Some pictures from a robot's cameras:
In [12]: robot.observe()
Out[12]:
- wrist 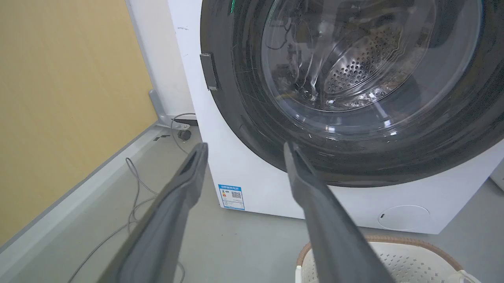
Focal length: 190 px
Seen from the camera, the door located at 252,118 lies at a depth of 0.370 m.
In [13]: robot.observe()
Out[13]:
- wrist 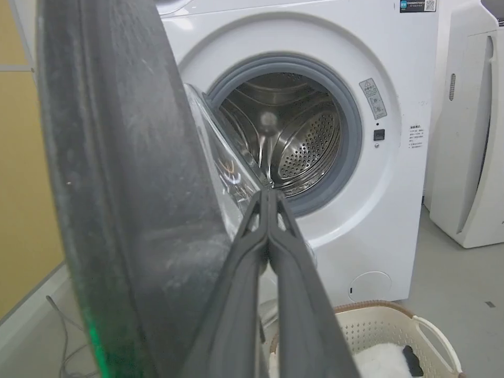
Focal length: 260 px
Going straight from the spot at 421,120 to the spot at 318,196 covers 0.254 m.
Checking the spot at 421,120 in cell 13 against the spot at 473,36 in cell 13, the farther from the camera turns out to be the spot at 473,36 in cell 13.
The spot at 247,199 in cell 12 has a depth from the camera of 0.560 m.
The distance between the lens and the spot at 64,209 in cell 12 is 0.681 m.
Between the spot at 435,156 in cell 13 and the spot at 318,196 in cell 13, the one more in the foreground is the spot at 318,196 in cell 13.
